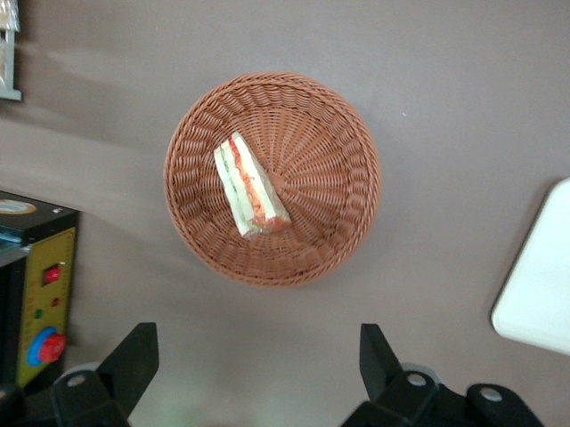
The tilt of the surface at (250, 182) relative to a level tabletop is 41 degrees.
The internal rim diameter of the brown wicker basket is 27.6 cm.
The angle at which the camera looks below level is 77 degrees.
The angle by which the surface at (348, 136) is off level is 63 degrees.
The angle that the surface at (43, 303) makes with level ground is 89 degrees.
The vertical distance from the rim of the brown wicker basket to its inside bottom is 3.9 cm.
